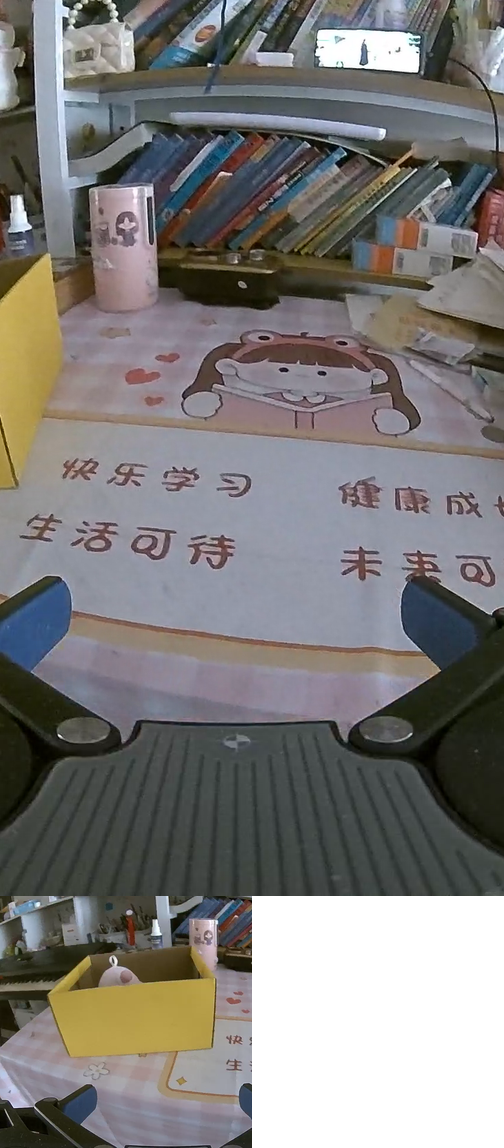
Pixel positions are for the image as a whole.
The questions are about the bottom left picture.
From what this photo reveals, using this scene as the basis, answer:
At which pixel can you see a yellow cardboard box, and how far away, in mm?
[135, 1017], 315 mm

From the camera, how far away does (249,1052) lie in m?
0.307

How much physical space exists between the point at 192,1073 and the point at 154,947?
0.458 meters

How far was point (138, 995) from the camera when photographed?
11.65 inches

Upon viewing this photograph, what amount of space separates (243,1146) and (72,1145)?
0.184 feet

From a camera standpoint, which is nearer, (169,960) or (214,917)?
(169,960)

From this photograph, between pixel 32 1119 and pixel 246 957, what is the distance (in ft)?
2.243

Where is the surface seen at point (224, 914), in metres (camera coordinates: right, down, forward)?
(0.339, -0.401, 0.679)

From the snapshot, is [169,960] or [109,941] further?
[109,941]

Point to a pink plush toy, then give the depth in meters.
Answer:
[119,978], 0.356 meters

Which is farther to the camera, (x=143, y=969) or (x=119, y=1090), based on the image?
(x=143, y=969)

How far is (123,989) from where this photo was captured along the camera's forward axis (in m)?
0.294

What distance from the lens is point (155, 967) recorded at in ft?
1.591

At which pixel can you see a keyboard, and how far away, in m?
(29, 973), 0.868 m

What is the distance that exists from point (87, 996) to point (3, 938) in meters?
1.419

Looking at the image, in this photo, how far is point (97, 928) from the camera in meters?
1.041

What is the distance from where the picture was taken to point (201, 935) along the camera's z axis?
22.52 inches

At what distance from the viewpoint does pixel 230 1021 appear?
0.389 m

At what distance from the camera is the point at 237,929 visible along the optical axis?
27.01 inches

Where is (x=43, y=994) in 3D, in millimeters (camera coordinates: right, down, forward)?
(-282, -92, 706)
